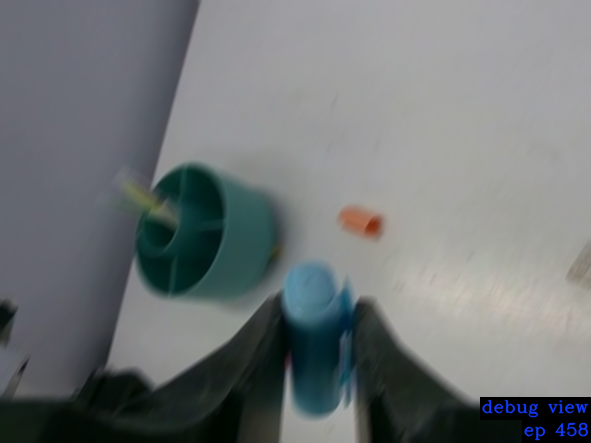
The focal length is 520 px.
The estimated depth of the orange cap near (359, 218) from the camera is 53 cm.
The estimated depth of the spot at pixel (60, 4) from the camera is 73 cm.
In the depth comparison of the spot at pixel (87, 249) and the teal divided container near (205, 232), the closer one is the teal divided container near (205, 232).
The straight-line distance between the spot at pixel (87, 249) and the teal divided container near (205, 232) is 30 cm.
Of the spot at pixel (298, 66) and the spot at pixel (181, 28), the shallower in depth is the spot at pixel (298, 66).
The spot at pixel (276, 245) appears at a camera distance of 62 cm.
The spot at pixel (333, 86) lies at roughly 62 cm from the camera.
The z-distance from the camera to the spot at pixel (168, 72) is 85 cm.
